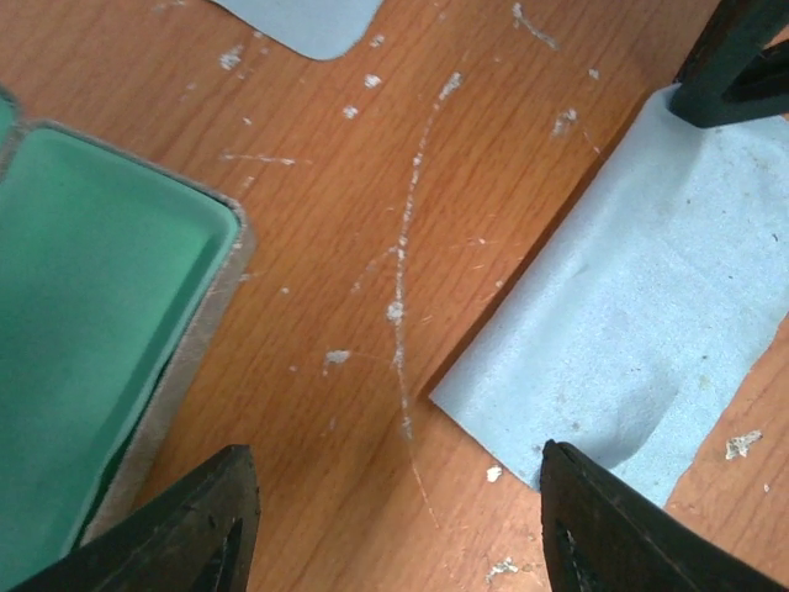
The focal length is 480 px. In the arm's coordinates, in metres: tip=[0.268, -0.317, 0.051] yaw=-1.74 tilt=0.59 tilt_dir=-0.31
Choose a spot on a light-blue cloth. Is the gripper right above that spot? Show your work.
Light-blue cloth: pixel (629, 336)
Where the gripper would land: (384, 442)
Error right in the image ≈ 0.074 m
Error up in the image ≈ 0.030 m
Image right, in the arm's axes = (cos(yaw), sin(yaw)) = (cos(-1.74), sin(-1.74)) = (-0.168, -0.986)
Image up, in the arm's axes = (-sin(yaw), cos(yaw)) = (0.986, -0.168)
Move = error right × image right + error up × image up = 0.074 × (-0.168, -0.986) + 0.030 × (0.986, -0.168) = (0.017, -0.078) m
Goal = tip + move = (0.268, -0.317) + (0.017, -0.078) = (0.285, -0.395) m
Length of the move = √(0.017² + (-0.078)²) = 0.080 m
Lined up (within 0.02 m)? 0.080 ≥ 0.02, so no
